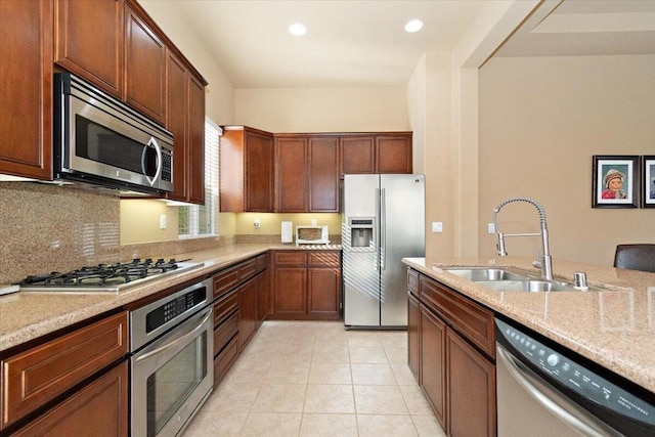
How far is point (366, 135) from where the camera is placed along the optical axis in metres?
4.21

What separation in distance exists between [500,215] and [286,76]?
320 centimetres

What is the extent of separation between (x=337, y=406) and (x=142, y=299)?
4.77ft

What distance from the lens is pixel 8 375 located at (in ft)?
2.56

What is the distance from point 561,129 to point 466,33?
1.59 meters

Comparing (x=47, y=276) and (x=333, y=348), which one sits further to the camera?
(x=333, y=348)

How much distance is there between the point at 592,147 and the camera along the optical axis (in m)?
3.68

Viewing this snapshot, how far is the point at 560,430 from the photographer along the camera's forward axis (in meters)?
0.81

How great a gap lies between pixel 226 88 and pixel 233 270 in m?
2.76

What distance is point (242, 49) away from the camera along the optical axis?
356 cm

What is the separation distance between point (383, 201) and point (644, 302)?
2.65 meters

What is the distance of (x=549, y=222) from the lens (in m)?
3.69

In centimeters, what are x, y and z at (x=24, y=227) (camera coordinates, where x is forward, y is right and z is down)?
(141, -134, 4)

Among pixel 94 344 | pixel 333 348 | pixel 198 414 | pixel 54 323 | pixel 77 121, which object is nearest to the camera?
pixel 54 323

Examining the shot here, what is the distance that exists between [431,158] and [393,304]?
1721 millimetres

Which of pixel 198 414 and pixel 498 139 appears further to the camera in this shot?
pixel 498 139

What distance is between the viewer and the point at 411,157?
4.20m

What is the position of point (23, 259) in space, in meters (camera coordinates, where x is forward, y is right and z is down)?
(1.41, -1.34, 0.18)

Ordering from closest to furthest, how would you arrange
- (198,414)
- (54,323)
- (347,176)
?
1. (54,323)
2. (198,414)
3. (347,176)

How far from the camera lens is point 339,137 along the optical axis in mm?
4238

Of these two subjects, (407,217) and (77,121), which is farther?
(407,217)

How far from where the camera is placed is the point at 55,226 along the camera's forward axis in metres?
1.58

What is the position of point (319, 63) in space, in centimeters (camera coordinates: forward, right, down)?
(389, -9, -188)
